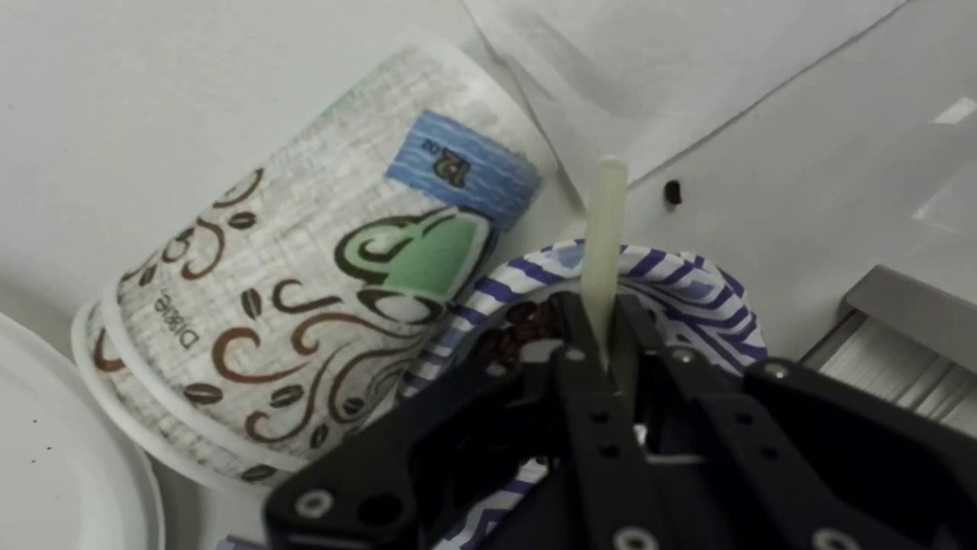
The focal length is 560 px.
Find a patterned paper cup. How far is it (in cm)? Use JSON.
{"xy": [329, 283], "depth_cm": 13.9}
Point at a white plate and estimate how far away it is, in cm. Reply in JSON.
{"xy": [69, 473], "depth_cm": 22.4}
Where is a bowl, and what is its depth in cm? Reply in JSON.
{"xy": [714, 308], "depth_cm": 20.6}
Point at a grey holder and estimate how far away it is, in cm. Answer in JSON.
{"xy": [919, 314], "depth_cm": 23.7}
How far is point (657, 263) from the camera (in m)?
0.197
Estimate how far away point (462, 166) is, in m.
0.144
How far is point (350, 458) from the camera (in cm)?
9.3
